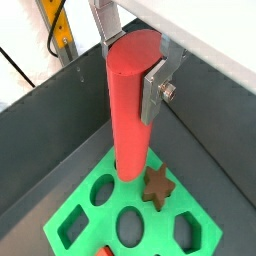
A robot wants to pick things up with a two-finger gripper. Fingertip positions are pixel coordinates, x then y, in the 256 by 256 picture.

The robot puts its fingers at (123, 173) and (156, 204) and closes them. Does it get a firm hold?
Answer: No

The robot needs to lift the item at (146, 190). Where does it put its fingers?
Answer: [[138, 174], [173, 205]]

